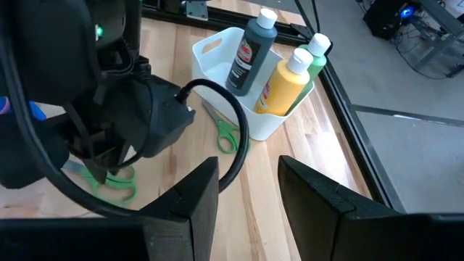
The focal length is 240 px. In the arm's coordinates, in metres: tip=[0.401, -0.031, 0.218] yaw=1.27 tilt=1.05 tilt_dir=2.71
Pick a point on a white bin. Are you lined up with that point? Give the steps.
White bin: pixel (270, 124)
Where the gripper would land if lowered vertically: (196, 260)
Error right in the image: about 0.093 m
Error up in the image: about 0.187 m
Image right, in the arm's axes = (cos(yaw), sin(yaw)) = (cos(1.27), sin(1.27)) = (0.296, 0.955)
Image up, in the arm's axes = (-sin(yaw), cos(yaw)) = (-0.955, 0.296)
Move = error right * image right + error up * image up = 0.093 * (0.296, 0.955) + 0.187 * (-0.955, 0.296) = (-0.151, 0.144) m
Goal = tip + move = (0.401, -0.031) + (-0.151, 0.144) = (0.250, 0.113) m
Distance to move = sqrt((-0.151)^2 + 0.144^2) = 0.209 m
Lined up (within 0.02 m)? 0.209 >= 0.02, so no
